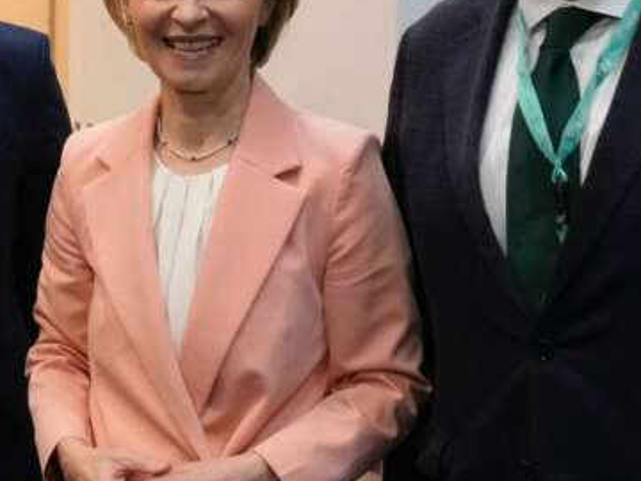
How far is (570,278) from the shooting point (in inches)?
69.7

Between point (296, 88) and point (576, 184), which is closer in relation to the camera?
point (576, 184)

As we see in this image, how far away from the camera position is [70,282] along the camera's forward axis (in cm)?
211

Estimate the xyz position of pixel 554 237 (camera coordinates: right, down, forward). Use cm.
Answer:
(26, 0, 181)

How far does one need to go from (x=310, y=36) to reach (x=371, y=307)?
2.88 feet

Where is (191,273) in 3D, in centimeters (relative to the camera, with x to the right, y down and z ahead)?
(-16, 4, 200)

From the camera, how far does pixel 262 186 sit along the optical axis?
6.52 feet

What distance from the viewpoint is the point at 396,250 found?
2027 mm

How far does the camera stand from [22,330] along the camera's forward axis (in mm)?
2433

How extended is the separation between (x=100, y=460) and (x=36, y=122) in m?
0.71

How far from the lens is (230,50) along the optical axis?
80.4 inches

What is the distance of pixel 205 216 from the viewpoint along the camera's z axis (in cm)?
202

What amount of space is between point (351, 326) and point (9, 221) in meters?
0.66

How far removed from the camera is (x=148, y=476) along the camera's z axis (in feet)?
6.36

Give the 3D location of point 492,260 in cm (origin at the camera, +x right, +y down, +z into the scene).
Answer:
(19, 2, 184)

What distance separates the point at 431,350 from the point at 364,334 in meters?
0.14

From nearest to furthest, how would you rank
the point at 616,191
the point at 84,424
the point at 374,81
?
the point at 616,191
the point at 84,424
the point at 374,81

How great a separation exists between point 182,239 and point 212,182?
9 centimetres

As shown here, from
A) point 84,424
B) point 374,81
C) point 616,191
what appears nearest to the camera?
point 616,191

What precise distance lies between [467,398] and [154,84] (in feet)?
5.22

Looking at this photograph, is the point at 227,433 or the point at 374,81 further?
the point at 374,81

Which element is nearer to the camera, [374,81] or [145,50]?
[145,50]

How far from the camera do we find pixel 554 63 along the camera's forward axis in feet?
6.10
